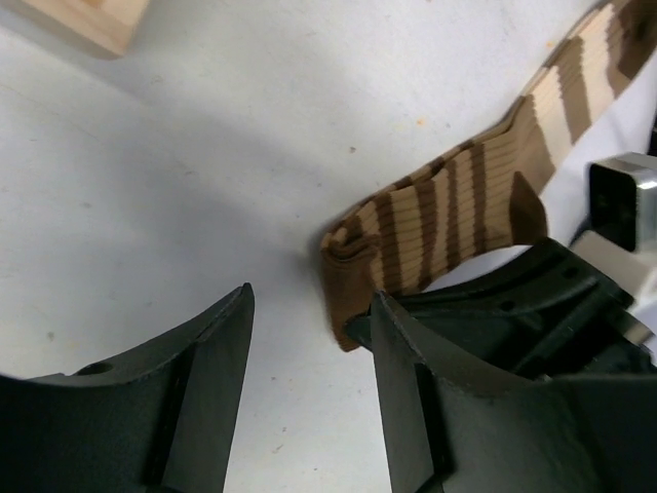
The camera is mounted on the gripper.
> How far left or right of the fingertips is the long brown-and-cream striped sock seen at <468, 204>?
Just about 9.1cm to the right.
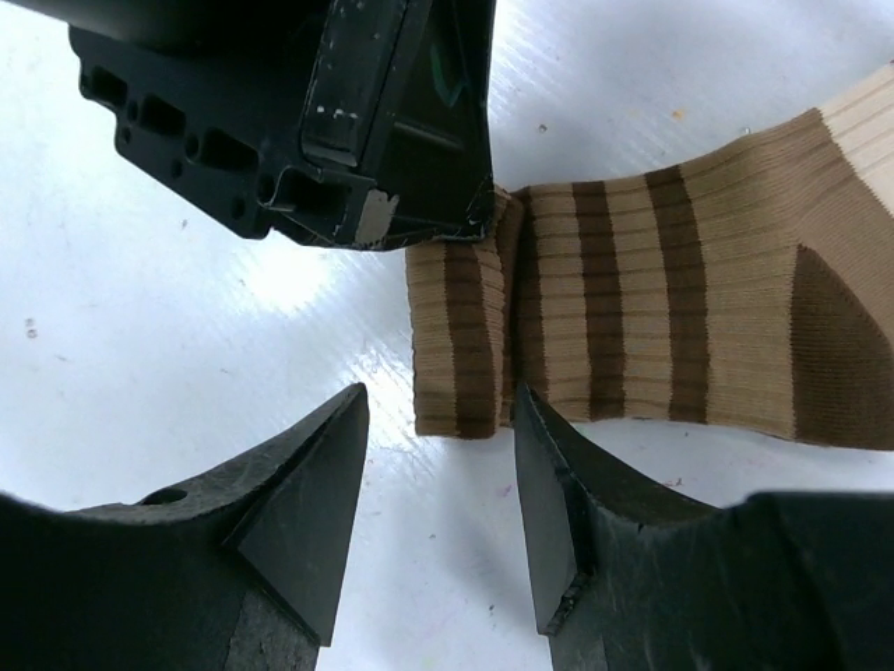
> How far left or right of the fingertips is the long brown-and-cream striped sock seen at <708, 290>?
Just about 7.9cm to the right.
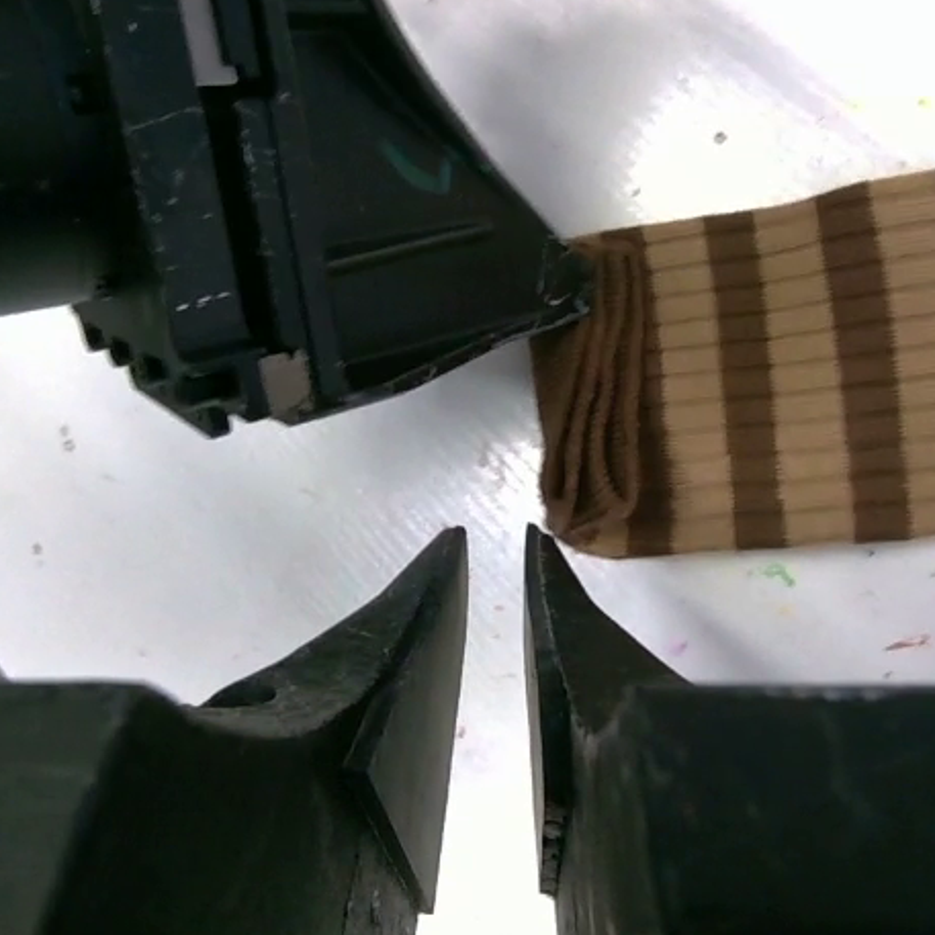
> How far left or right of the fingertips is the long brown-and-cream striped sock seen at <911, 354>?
Just about 8.9cm to the right.
